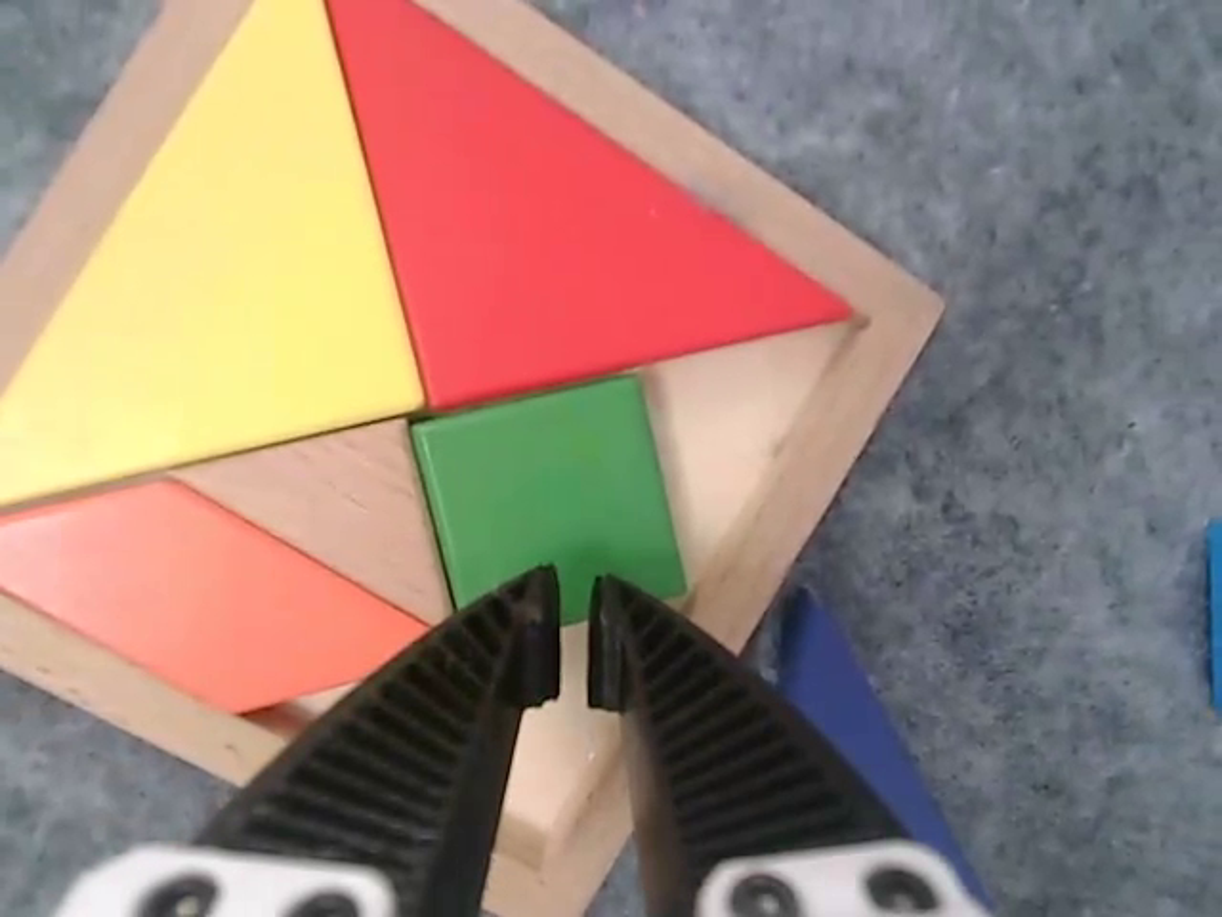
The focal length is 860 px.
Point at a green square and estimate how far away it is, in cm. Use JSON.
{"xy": [550, 491], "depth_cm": 13.0}
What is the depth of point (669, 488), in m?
0.144
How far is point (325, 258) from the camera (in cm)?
12.4
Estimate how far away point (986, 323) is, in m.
0.153
